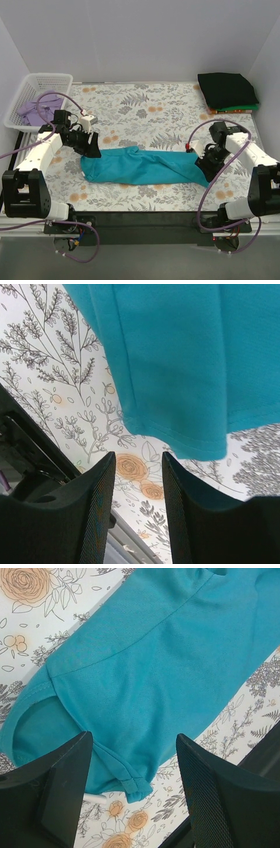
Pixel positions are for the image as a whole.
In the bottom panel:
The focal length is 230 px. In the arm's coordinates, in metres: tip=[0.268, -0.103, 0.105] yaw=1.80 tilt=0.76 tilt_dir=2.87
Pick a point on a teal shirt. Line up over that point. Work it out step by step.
Teal shirt: at (150, 661)
Going straight down, the gripper lands at: (102, 714)
Gap right in the picture ≈ 0.050 m
Gap up in the picture ≈ 0.047 m
Picture right, in the arm's axes = (cos(yaw), sin(yaw)) = (cos(1.80), sin(1.80)) = (-0.227, 0.974)
Picture up, in the arm's axes = (-sin(yaw), cos(yaw)) = (-0.974, -0.227)
Move = gap right × picture right + gap up × picture up = 0.050 × (-0.227, 0.974) + 0.047 × (-0.974, -0.227) = (-0.057, 0.038) m
Target = tip + move = (0.268, -0.103) + (-0.057, 0.038) = (0.211, -0.065) m
Length of the move = √((-0.057)² + 0.038²) = 0.069 m
Already lined up (within 0.02 m)? 0.069 ≥ 0.02, so no
